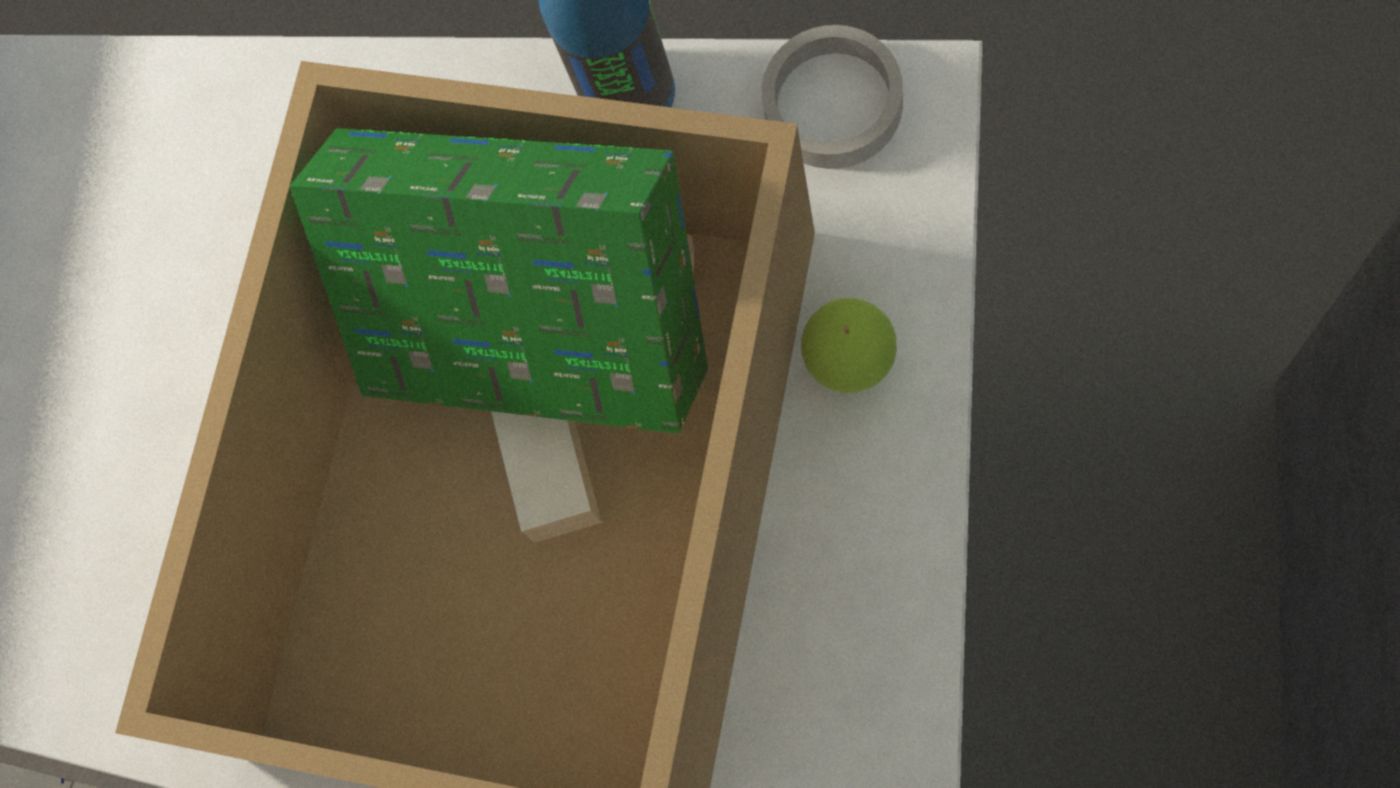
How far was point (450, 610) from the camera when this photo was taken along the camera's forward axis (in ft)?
3.512

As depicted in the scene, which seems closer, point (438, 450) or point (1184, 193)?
point (438, 450)

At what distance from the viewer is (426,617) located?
42.17 inches

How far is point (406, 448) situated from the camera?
1104 mm

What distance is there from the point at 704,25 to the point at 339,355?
1.111 meters

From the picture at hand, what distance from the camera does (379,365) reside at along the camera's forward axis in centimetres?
103.1

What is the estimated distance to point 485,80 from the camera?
1173 mm

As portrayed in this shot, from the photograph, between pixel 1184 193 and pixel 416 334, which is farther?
pixel 1184 193

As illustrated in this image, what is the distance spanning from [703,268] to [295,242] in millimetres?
267

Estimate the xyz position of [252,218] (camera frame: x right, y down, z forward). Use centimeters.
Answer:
(-31.0, -12.2, 116.6)

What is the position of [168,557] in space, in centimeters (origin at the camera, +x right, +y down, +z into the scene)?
(-29.3, 9.0, 92.6)

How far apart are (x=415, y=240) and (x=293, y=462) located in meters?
0.186

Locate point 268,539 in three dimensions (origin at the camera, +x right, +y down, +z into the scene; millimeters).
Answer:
(-263, 89, 1028)

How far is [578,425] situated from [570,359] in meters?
0.123

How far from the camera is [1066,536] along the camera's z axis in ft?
6.110

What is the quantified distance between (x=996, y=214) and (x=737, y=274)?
93.4 centimetres

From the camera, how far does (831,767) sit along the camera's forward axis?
101.8 centimetres

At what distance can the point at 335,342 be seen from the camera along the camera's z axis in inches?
42.64

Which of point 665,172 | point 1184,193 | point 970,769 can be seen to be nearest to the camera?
point 665,172

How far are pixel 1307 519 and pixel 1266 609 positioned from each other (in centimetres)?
16.1

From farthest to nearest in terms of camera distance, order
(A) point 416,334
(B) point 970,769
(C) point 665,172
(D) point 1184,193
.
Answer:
(D) point 1184,193, (B) point 970,769, (A) point 416,334, (C) point 665,172

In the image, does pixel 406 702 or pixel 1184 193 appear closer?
pixel 406 702

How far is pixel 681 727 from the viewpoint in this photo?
87.3 cm
